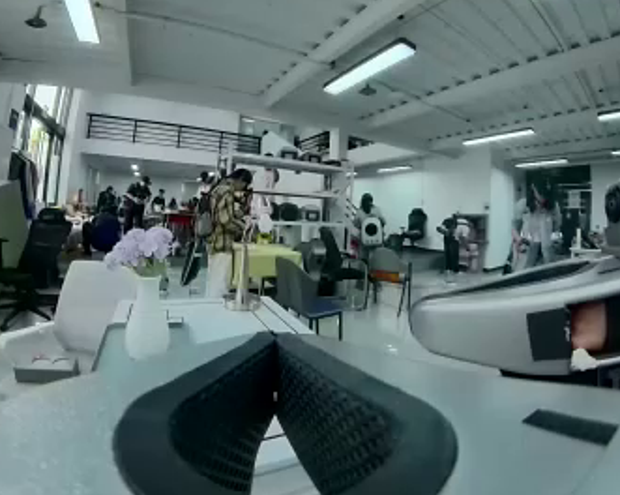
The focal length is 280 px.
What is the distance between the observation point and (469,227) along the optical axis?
18.013 ft

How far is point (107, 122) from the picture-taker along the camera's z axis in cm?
385.9

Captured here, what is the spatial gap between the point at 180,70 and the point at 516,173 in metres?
6.700

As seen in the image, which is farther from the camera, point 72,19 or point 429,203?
point 429,203

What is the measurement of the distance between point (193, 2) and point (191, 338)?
248.7 cm

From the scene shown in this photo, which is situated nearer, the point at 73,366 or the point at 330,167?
the point at 73,366

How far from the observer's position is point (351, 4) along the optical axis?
1785mm

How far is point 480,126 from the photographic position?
14.778ft

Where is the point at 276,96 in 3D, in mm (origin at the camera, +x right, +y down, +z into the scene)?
(-415, -1981, 3370)

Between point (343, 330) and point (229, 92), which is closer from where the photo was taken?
point (343, 330)

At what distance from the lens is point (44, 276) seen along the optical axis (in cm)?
192.7

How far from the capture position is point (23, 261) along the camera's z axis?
188.1 centimetres

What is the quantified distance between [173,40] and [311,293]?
9.053 feet

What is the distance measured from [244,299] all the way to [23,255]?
2.518m

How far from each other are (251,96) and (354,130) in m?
1.799

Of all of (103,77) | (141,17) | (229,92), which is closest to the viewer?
(141,17)

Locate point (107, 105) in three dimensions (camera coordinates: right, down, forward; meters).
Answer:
(-3.505, -2.376, 3.767)

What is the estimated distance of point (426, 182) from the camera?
5.389 metres

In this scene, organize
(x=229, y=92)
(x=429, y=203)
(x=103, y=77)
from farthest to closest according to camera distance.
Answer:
(x=429, y=203), (x=229, y=92), (x=103, y=77)

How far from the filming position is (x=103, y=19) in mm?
1647

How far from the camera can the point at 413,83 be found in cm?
315.2

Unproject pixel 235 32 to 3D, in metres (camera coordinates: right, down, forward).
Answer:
(-0.668, -2.008, 2.127)

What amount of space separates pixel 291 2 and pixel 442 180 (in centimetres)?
458.5
